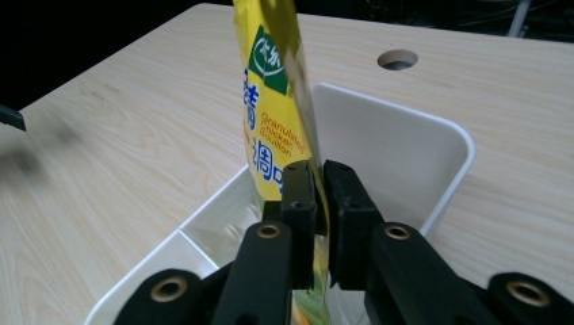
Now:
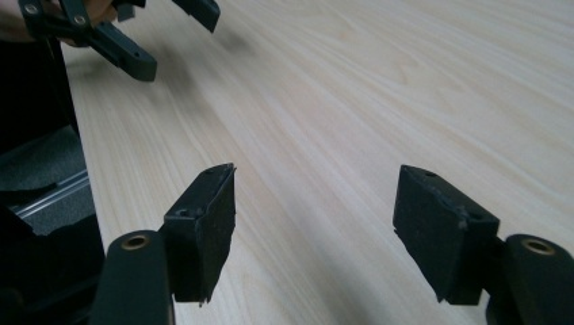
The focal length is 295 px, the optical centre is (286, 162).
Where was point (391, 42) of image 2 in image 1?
[144, 123]
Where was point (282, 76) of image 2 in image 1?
[78, 160]
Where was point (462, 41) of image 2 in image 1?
[180, 113]
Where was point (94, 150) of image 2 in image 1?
out of view
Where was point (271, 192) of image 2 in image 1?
[53, 231]
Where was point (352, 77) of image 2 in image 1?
[116, 150]
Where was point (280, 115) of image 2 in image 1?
[70, 185]
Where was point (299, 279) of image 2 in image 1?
[56, 270]
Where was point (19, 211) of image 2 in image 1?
out of view
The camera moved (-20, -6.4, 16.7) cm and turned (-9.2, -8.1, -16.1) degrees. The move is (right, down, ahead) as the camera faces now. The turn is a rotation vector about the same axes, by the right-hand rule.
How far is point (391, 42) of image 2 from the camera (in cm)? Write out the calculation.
In image 1: (144, 123)
Lens distortion: small
Corrected for the turn = (144, 123) rotated by (9.2, 8.1, 16.1) degrees = (209, 45)
Parallax in x = 209 - 391 = -182 px
Pixels from centre = 209 - 286 = -77 px
Depth = (focal length · move right - pixels from centre · move ahead) / parallax = (295 · (-20) - (-77) · 16.7) / (-182) = (-5900 - (-1285.9)) / (-182) = -4614.1 / (-182) = 25.4 cm
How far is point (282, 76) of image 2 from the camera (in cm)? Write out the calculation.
In image 1: (78, 160)
Lens distortion: small
Corrected for the turn = (78, 160) rotated by (9.2, 8.1, 16.1) degrees = (144, 66)
Parallax in x = 144 - 282 = -138 px
Pixels from centre = 144 - 286 = -142 px
Depth = (focal length · move right - pixels from centre · move ahead) / parallax = (295 · (-20) - (-142) · 16.7) / (-138) = (-5900 - (-2371.4)) / (-138) = -3528.6 / (-138) = 25.6 cm
